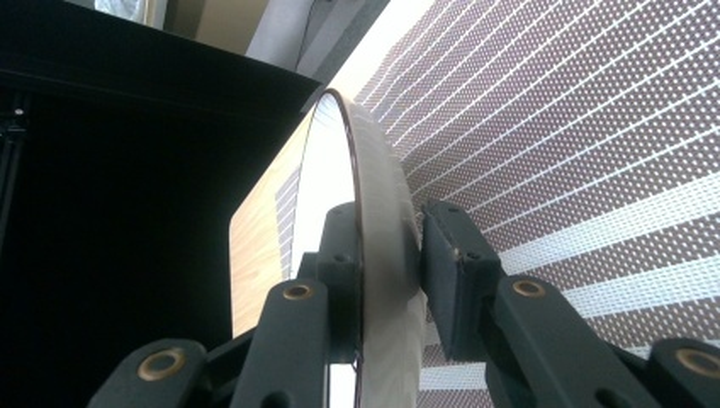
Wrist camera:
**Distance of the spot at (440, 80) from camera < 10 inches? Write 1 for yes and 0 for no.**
1

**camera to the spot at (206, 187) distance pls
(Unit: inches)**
The spot at (206, 187) sits about 54.8 inches away.

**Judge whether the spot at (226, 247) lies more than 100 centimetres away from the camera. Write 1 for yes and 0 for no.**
1

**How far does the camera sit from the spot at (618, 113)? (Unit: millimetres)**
The camera is 135 millimetres from the spot at (618, 113).

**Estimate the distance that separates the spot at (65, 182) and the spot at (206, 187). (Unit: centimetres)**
Estimated: 42.1 centimetres.

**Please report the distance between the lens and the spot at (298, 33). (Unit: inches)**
Close to 78.9 inches.

